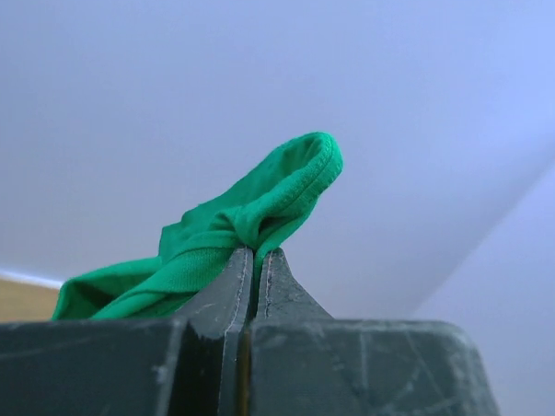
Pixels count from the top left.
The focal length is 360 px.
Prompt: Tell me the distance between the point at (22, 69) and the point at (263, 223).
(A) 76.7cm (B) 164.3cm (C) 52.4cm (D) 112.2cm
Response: C

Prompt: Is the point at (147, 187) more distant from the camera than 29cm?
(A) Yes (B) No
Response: A

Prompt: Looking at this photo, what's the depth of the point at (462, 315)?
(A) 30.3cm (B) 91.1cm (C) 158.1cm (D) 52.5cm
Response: B

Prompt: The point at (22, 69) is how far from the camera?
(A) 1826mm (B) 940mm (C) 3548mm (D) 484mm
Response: D

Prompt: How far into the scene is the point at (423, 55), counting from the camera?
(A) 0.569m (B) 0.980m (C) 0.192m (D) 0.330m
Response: A

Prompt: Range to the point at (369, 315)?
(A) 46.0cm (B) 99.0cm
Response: B

